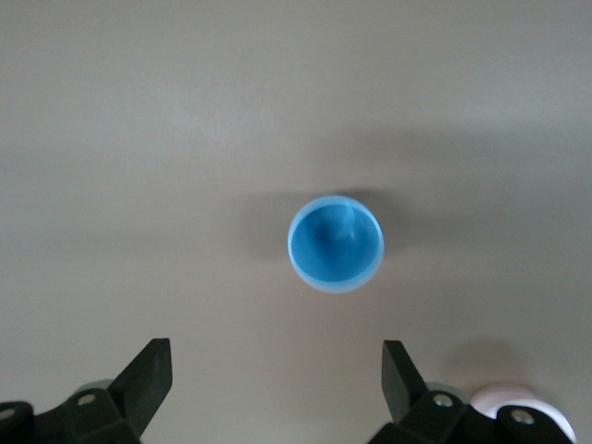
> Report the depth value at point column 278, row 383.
18.7 in
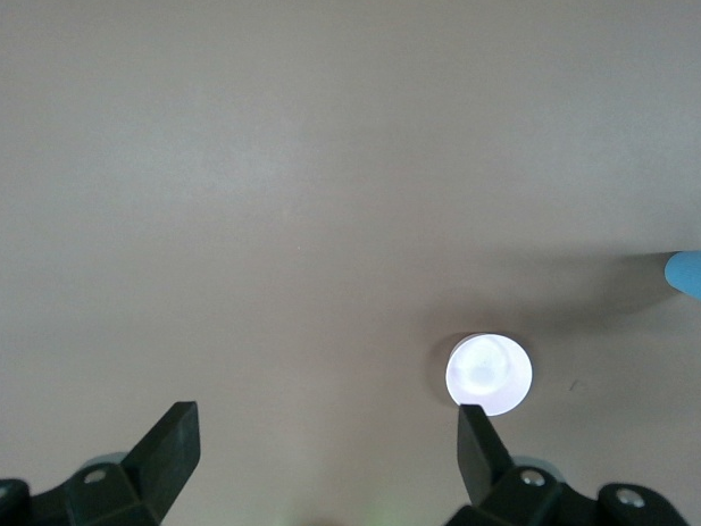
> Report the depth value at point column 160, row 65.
24.1 in
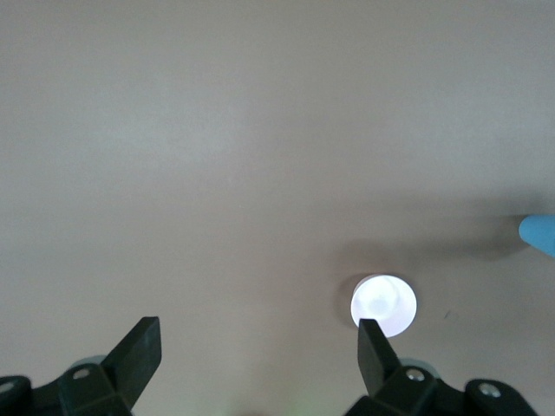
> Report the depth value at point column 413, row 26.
22.7 in
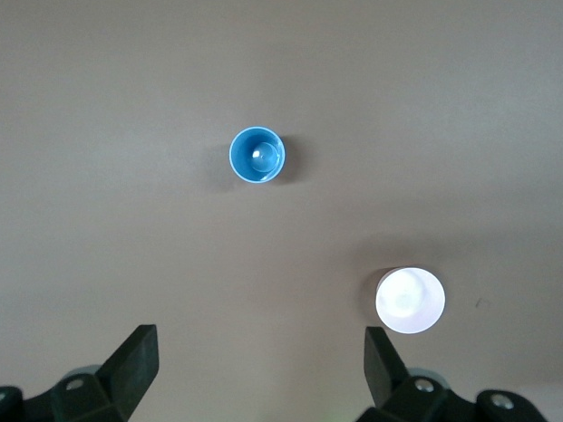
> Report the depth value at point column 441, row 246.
24.9 in
